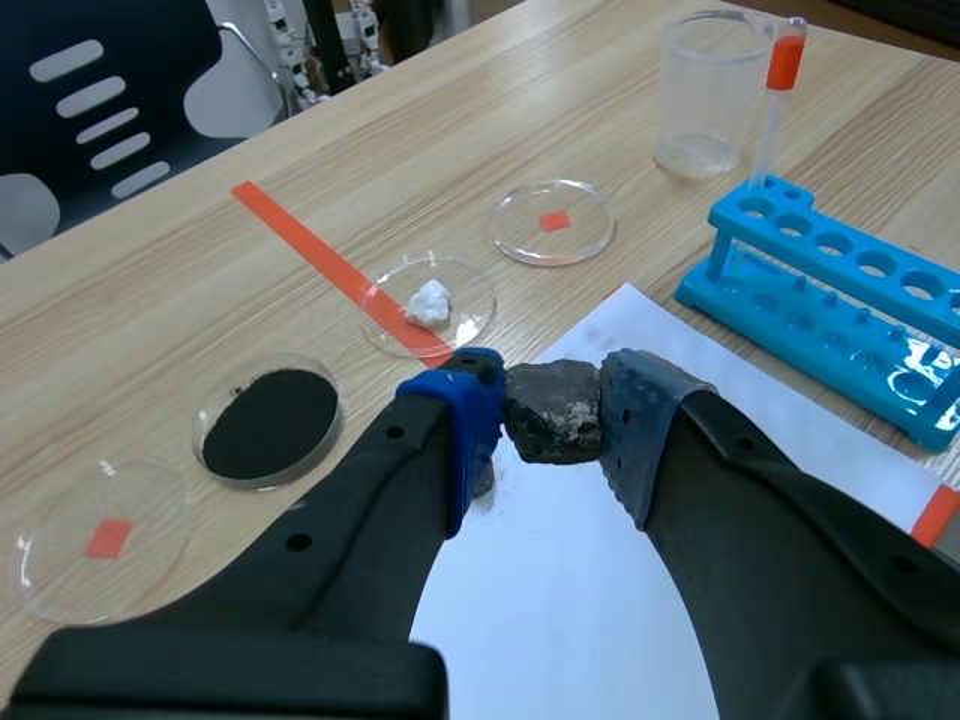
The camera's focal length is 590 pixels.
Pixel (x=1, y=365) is 0.000 m above the table.
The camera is 0.286 m above the table.
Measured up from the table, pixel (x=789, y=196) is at 0.068 m.
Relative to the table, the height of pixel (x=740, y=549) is 0.195 m.
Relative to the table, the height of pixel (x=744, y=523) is 0.199 m.
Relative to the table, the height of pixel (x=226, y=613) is 0.222 m.
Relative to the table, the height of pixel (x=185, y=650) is 0.235 m.
